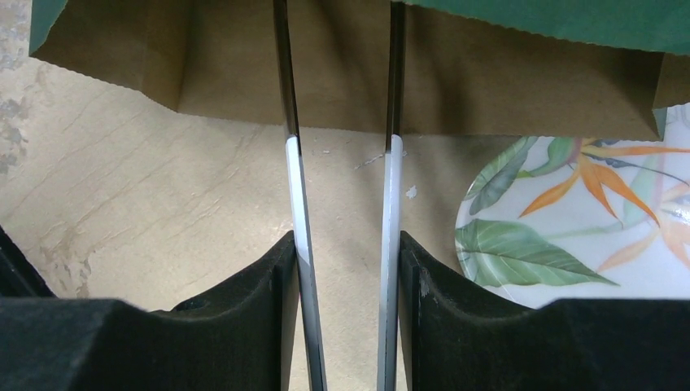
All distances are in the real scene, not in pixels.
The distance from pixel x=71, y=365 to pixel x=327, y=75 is one hundred eighty-nine millimetres.
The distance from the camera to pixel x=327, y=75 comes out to one hundred ninety-nine millimetres.
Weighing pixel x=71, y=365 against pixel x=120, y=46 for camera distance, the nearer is pixel x=71, y=365.
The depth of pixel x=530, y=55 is one hundred seventy-two millimetres.
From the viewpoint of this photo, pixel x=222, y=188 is two hundred eighteen millimetres away.
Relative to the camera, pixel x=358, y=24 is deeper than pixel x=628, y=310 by one hundred fifty-eight millimetres.
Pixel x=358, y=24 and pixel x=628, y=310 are one hundred ninety-three millimetres apart.
